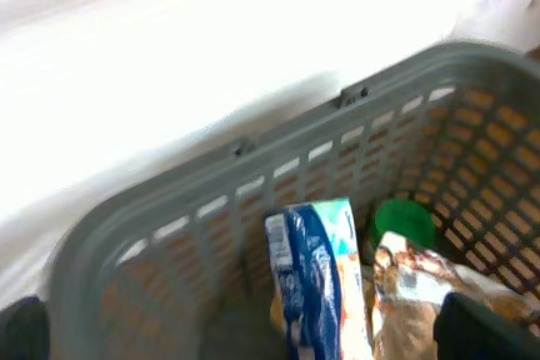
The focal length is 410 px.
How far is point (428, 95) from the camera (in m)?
0.392
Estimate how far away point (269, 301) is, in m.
0.488
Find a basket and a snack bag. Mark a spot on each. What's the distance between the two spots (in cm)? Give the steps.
Basket: pixel (463, 134), depth ≈ 42.2 cm
Snack bag: pixel (309, 229), depth ≈ 36.5 cm
Offset across the image ≈ 19.1 cm
Depth offset = 42.2 - 36.5 = 5.7 cm
Total distance = √(offset across the image² + depth offset²) = √(19.1² + 5.7²) = 19.9 cm
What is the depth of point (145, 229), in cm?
30.2
